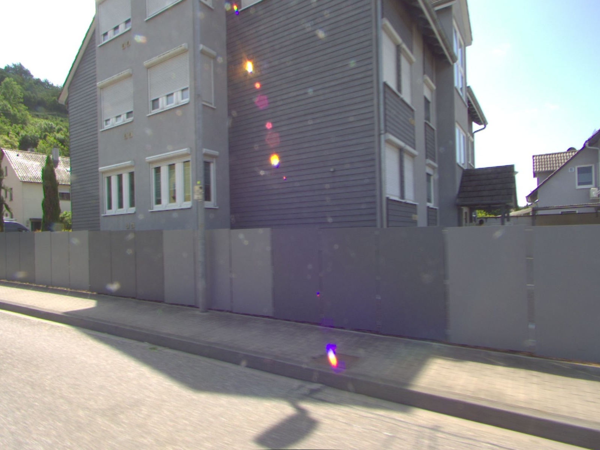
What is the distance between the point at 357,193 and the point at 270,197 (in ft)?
8.16

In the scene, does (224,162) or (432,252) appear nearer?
(432,252)

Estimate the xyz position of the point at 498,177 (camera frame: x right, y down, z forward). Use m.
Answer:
(7.01, -1.61, 13.05)

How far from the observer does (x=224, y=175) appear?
10.3 metres

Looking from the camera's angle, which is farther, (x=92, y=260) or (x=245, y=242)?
(x=92, y=260)

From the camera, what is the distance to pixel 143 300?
760 cm

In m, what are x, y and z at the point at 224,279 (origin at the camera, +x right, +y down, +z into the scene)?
(-1.34, 0.95, 6.56)

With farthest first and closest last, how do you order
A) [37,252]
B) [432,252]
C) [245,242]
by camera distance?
[37,252] → [245,242] → [432,252]

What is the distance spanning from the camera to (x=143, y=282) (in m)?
7.76

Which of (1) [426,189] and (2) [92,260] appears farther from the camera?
(1) [426,189]

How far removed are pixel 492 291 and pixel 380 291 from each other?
1373mm

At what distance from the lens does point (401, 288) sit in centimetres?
492

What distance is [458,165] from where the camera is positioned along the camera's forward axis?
13.3 m

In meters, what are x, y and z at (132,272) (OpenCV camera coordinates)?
(-3.63, 1.00, 7.95)

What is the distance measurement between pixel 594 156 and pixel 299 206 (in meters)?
23.5

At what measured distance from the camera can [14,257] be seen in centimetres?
1092

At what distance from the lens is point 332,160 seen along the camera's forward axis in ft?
28.7

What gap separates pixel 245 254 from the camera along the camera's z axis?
6318 millimetres

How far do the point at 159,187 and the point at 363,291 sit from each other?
7570mm

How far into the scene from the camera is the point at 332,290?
5.45m

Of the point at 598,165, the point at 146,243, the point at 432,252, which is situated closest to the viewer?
the point at 432,252

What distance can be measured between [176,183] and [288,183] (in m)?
3.06

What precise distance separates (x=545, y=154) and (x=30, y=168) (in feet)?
167
